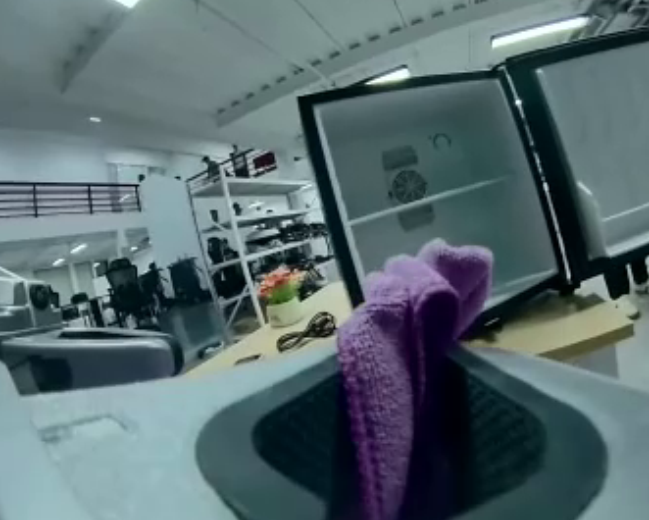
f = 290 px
Farther one, the fridge located at (436, 179) or the surface at (318, 375)?
1. the surface at (318, 375)
2. the fridge located at (436, 179)
Answer: 2
Is the surface at (506, 263) further away from the camera than the surface at (153, 132)?
1. No
2. Yes
Answer: 1
Compute the depth of the surface at (636, 201) in camera coordinates.
1. 21 centimetres
2. 34 centimetres
Answer: 2
So is the surface at (269, 50) further from the camera than 110 centimetres, would you say?
1. No
2. Yes
Answer: 2
Quick one: the surface at (357, 101) or the surface at (410, 144), which is farther out from the camera?
1. the surface at (357, 101)
2. the surface at (410, 144)
Answer: 2
If I drew a straight line from the surface at (153, 132) to the fridge located at (436, 179), how long would it be?
1. 412 centimetres
2. 1274 centimetres
3. 2242 centimetres
4. 724 centimetres
Answer: 1
